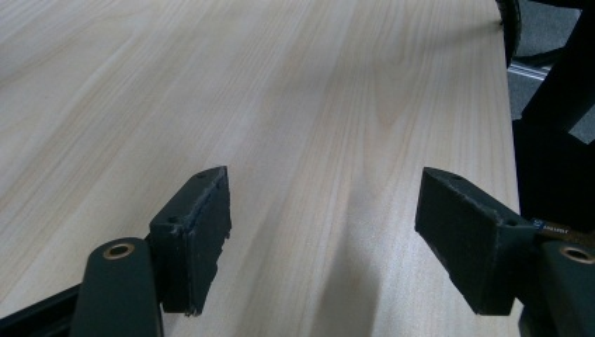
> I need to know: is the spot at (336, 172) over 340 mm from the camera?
no
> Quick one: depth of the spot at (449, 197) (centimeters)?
8.3 cm or so.
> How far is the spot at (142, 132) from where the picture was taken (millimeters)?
Looks like 150 mm.
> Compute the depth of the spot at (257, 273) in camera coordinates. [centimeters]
Its depth is about 12.1 cm.
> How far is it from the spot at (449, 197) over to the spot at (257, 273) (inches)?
Roughly 3.0 in.
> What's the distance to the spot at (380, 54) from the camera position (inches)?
About 7.6 in.
